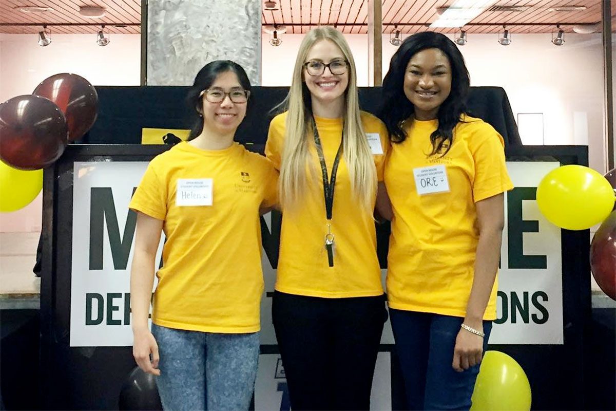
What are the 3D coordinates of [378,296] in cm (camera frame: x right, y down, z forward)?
(21, 27, 146)

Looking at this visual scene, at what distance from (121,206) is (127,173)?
0.45 feet

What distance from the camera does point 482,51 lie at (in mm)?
6031

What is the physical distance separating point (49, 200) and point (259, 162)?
1017mm

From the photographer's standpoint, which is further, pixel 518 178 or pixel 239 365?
pixel 518 178

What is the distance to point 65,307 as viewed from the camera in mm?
1984

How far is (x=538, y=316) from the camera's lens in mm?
2016

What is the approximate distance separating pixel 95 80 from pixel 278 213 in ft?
16.8

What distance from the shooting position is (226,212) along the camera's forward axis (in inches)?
55.2

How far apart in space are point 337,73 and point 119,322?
1335mm

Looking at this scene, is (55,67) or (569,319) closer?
(569,319)

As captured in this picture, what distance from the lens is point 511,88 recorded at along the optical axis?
20.9 feet

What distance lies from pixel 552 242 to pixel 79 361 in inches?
78.9

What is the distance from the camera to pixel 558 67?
632 cm

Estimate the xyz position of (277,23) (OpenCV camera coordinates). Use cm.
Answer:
(-36, -215, 581)

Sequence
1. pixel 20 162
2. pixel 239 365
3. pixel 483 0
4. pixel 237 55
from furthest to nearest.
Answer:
pixel 483 0 > pixel 237 55 > pixel 20 162 > pixel 239 365

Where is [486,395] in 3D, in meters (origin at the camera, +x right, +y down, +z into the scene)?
(0.65, 0.69, 1.78)

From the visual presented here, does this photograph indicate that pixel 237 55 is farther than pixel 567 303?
Yes

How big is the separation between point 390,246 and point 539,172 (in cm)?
90

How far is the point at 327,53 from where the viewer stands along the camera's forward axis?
146 cm

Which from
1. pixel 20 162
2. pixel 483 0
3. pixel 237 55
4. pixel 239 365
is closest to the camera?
pixel 239 365

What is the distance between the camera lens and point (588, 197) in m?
1.78

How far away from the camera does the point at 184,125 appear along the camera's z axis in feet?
7.66
